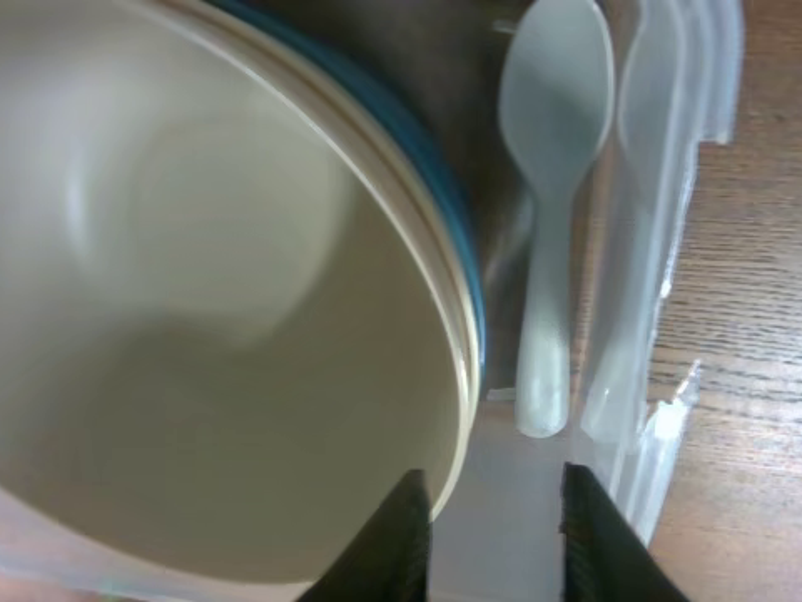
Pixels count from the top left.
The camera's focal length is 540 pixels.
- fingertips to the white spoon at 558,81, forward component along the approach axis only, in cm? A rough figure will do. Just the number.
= 11
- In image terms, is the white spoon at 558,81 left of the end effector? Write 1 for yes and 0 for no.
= 0
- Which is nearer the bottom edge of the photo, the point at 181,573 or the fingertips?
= the point at 181,573
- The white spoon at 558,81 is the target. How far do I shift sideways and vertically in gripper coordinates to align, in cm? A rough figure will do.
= right by 2, up by 6
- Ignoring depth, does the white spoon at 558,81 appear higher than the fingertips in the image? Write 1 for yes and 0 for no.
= 1
